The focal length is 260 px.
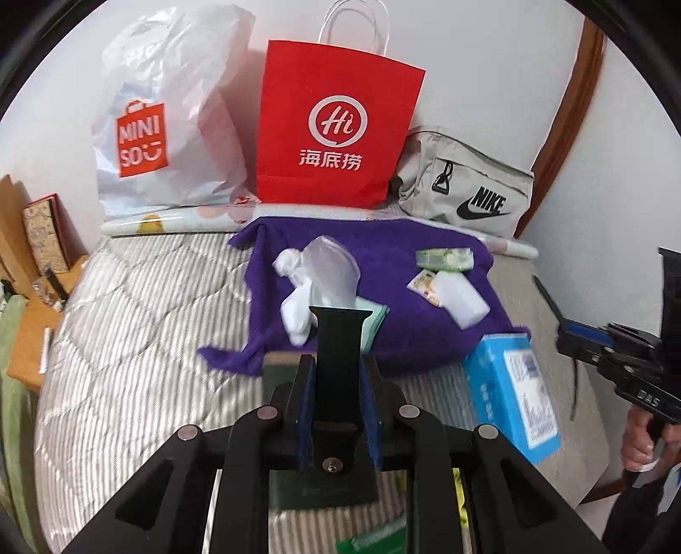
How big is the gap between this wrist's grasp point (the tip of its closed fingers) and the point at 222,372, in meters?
0.158

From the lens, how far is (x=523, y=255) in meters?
0.497

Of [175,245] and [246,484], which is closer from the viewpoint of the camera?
[246,484]

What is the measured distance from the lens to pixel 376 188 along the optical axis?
42.5 cm

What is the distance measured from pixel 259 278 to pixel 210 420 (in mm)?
153

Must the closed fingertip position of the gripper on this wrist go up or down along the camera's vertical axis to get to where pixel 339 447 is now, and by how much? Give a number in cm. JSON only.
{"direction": "down", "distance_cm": 3.9}

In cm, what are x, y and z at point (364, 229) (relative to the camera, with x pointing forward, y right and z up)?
(36.7, 4.1, 9.5)

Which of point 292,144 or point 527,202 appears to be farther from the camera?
point 527,202

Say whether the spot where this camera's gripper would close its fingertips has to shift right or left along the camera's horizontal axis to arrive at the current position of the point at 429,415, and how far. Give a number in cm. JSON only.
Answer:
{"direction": "right", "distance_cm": 3.1}

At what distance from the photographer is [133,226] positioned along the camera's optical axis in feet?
0.957

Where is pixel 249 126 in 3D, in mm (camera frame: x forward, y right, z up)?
(335, -138, 268)

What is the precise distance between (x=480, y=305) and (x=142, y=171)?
48.7 cm

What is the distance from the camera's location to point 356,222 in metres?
0.362

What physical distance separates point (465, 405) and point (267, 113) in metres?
0.458

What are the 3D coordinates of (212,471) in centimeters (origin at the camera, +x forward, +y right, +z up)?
(6.2, -3.9, -5.6)

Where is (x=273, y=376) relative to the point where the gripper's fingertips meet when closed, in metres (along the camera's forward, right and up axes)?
(0.052, -0.046, -0.024)

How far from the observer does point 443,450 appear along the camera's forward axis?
0.060 meters

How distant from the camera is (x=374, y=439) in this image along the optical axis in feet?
0.237

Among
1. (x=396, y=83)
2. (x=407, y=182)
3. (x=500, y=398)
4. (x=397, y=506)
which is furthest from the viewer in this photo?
(x=407, y=182)

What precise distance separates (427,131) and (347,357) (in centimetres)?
43.1

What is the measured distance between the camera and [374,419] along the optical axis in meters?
0.077

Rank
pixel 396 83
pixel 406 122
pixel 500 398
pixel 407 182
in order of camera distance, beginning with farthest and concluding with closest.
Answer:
pixel 407 182 → pixel 406 122 → pixel 396 83 → pixel 500 398

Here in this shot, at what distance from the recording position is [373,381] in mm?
97

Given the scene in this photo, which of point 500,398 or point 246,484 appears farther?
point 500,398

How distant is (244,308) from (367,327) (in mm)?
138

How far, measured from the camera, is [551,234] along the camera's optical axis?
544 millimetres

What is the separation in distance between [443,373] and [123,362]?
1.195ft
